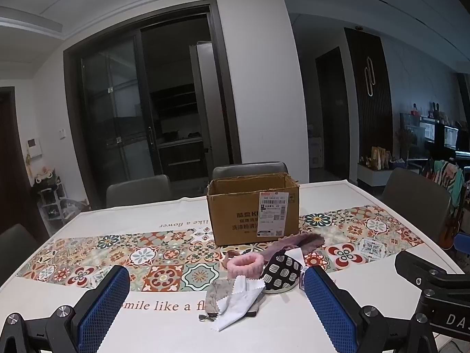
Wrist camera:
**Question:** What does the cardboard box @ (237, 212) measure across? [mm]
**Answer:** 229

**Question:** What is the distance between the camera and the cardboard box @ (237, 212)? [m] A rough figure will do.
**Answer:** 0.53

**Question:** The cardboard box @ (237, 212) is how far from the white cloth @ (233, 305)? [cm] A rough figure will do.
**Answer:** 24

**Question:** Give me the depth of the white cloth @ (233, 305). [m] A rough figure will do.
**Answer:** 0.36

